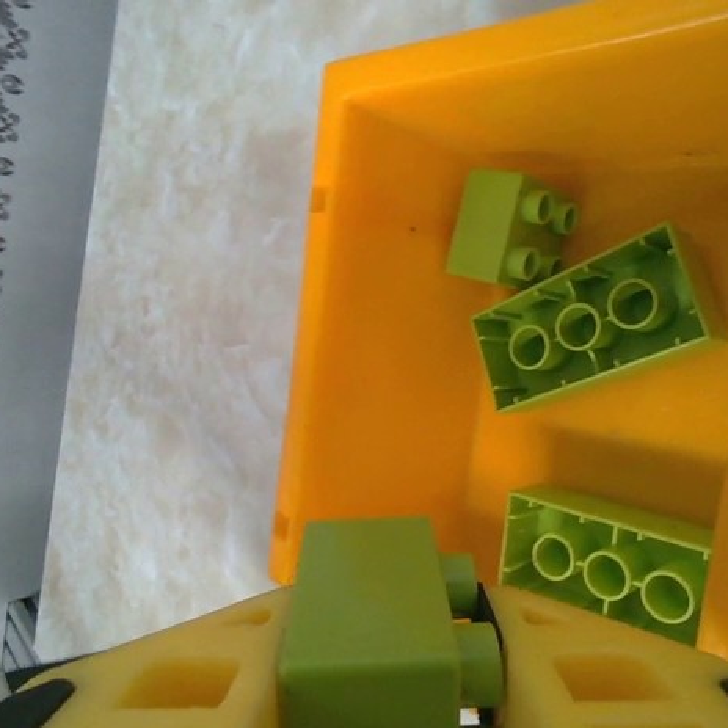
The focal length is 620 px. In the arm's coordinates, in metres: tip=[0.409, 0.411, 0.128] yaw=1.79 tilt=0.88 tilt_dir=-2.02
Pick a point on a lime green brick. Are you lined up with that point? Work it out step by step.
Lime green brick: at (371, 628)
Spot straight below the gripper: (644, 528)
Offset right in the image ≈ 0.014 m (measured in the arm's xy plane; from this camera angle, the point appears left of the landing spot)
Offset up in the image ≈ 0.006 m (measured in the arm's xy plane; from this camera angle, the point appears below the landing spot)
Image right, in the arm's axes = (cos(yaw), sin(yaw)) = (cos(1.79), sin(1.79)) = (-0.217, 0.976)
Image up, in the arm's axes = (-sin(yaw), cos(yaw)) = (-0.976, -0.217)
Move = offset right * image right + offset up * image up = 0.014 * (-0.217, 0.976) + 0.006 * (-0.976, -0.217) = (-0.009, 0.012) m
New position = tip + move = (0.409, 0.411) + (-0.009, 0.012) = (0.400, 0.423) m
Length of the move = sqrt((-0.009)^2 + 0.012^2) = 0.015 m
Lined up (within 0.02 m)? 0.015 < 0.02, so yes
